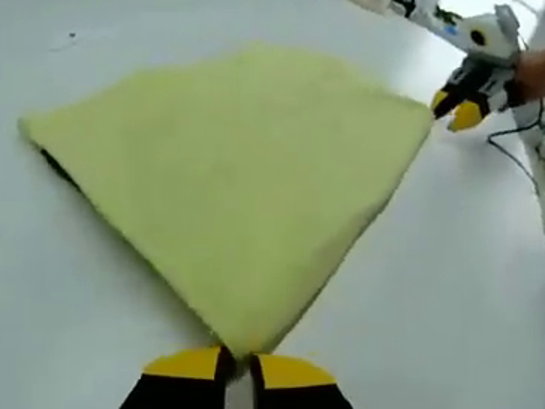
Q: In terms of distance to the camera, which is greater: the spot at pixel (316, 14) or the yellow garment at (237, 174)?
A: the spot at pixel (316, 14)
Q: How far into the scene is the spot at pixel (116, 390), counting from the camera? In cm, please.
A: 9.6cm
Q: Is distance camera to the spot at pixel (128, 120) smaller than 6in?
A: nope
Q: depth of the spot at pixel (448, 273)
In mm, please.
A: 194mm
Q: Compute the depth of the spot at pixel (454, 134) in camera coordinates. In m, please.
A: 0.377m
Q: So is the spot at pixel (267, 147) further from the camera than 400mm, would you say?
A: nope
